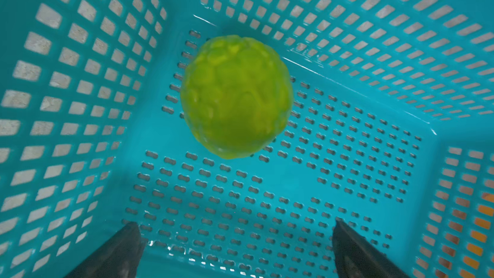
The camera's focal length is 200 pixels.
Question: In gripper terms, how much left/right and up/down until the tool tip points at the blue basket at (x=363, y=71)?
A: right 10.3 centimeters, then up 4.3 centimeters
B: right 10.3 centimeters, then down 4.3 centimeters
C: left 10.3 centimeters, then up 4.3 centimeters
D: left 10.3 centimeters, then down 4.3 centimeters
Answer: A

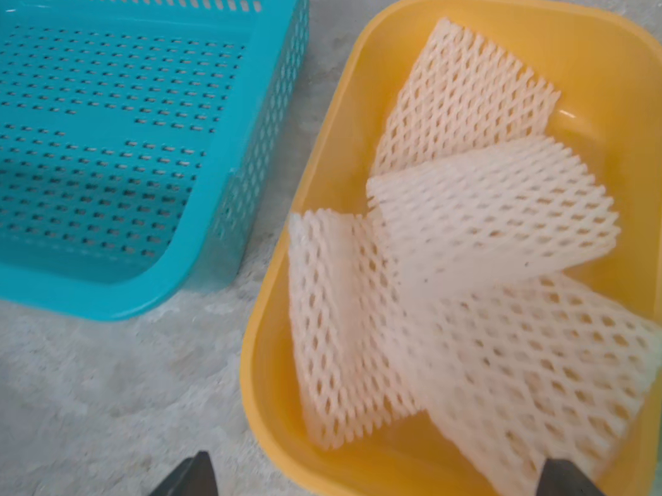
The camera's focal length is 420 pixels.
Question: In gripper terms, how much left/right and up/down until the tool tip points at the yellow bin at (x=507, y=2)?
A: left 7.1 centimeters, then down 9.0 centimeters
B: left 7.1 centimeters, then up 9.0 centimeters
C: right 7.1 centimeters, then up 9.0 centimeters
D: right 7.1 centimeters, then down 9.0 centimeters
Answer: C

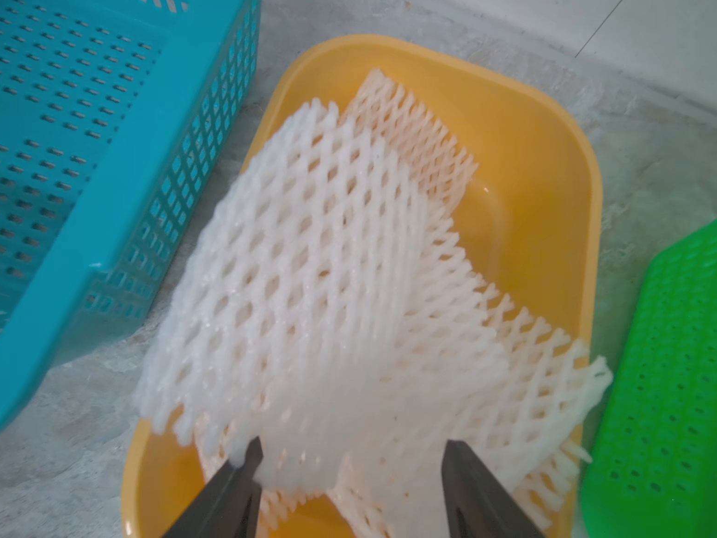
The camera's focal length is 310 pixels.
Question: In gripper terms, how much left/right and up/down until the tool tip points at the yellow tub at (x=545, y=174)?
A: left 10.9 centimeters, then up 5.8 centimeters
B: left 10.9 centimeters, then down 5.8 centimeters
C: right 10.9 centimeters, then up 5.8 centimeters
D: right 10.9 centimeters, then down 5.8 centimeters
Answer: C

